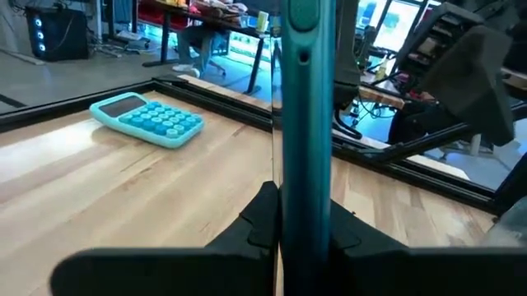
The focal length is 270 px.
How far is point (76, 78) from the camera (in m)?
2.778
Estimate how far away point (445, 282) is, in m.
0.035
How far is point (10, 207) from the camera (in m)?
0.258
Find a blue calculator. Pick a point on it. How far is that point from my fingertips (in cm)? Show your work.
Where the fingertips would meet: pixel (290, 196), depth ≈ 11.0 cm
Blue calculator: pixel (156, 122), depth ≈ 42.5 cm
Ahead = object depth - fingertip depth = 42.5 - 11.0 = 31.5 cm
Right of the fingertips ≈ -18.4 cm
Down from the fingertips ≈ -6.3 cm
Straight-line distance = √(ahead² + right² + down²) = √(31.5² + (-18.4)² + (-6.3)²) = 37.0 cm
